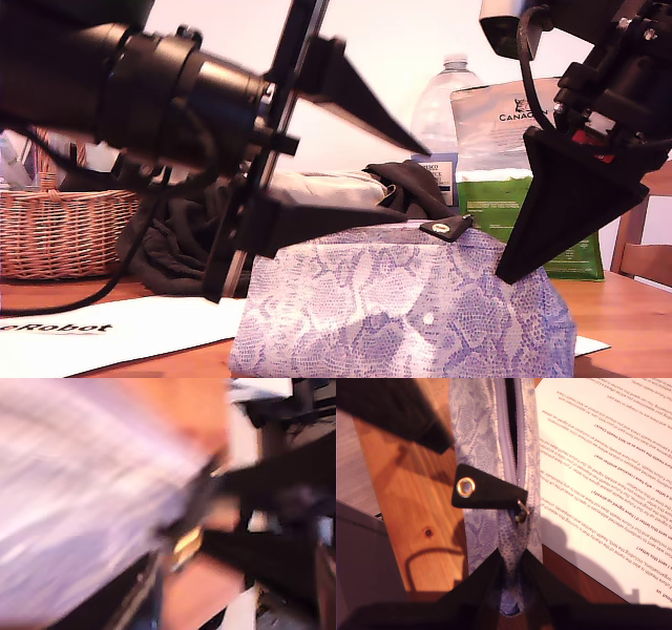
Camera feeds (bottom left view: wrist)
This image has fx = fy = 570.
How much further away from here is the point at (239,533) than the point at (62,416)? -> 3.1 in.
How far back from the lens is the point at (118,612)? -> 4.1 in.
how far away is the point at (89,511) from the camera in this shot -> 6.8 in.
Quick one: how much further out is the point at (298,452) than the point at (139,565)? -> 3.2 in.
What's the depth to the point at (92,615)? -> 4.1 in.
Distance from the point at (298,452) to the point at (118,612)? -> 4.8 in.
